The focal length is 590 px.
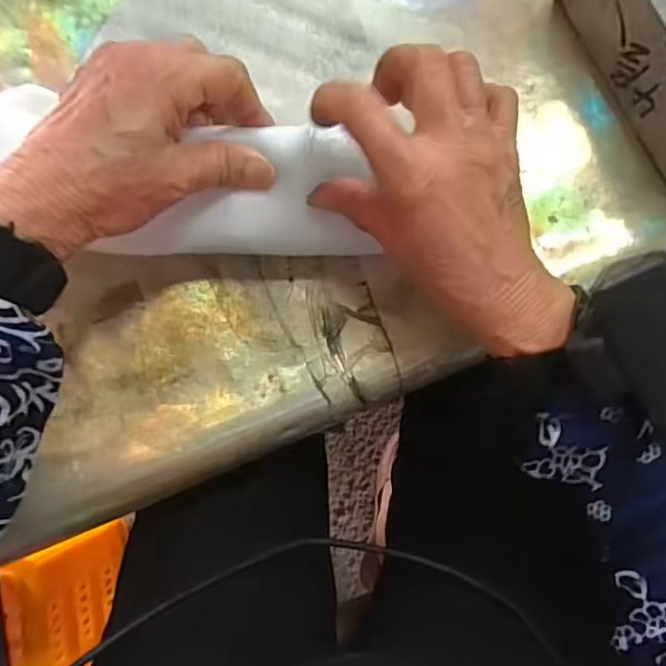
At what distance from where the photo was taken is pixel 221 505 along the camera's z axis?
417 mm

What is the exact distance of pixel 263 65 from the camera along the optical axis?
0.35 m

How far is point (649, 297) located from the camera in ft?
0.74

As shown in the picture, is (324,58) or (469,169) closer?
(469,169)

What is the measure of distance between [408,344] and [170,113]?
0.17 metres

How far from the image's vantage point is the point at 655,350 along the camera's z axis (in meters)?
0.24

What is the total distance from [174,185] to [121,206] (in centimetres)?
2.5

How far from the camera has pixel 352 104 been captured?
0.25 meters

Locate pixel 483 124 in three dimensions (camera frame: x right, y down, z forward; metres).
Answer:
(0.070, -0.093, 0.266)

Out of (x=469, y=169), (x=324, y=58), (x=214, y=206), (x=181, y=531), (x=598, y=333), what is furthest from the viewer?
(x=181, y=531)

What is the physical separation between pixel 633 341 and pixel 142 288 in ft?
0.83

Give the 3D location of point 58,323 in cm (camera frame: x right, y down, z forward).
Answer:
(-14.5, -0.3, 33.2)

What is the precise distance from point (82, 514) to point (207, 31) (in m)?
0.28

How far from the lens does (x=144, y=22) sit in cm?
35.7

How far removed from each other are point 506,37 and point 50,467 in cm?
36.2

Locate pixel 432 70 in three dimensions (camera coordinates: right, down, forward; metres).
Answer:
(0.044, -0.111, 0.256)

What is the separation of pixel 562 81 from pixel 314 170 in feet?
0.58

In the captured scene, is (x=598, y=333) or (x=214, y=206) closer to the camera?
(x=598, y=333)

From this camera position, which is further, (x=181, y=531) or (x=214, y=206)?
(x=181, y=531)

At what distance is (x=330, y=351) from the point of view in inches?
13.14

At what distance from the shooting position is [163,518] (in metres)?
0.41

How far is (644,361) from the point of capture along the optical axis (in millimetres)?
238

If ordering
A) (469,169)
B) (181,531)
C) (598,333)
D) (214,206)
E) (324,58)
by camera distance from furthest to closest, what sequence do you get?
(181,531) → (324,58) → (214,206) → (469,169) → (598,333)
